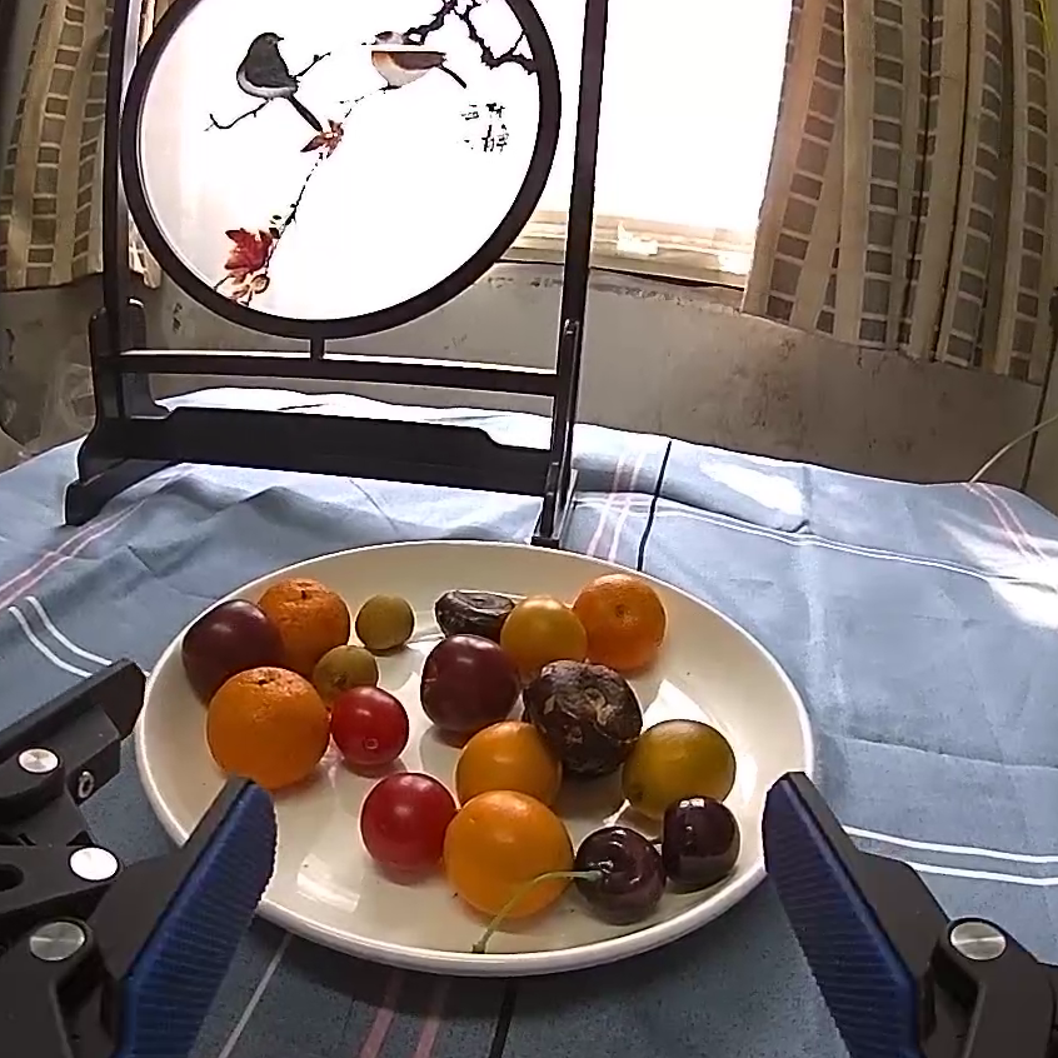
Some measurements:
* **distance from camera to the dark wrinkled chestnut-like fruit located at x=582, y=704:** 247 mm
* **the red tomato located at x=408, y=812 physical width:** 27 mm
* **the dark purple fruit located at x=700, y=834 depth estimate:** 226 mm
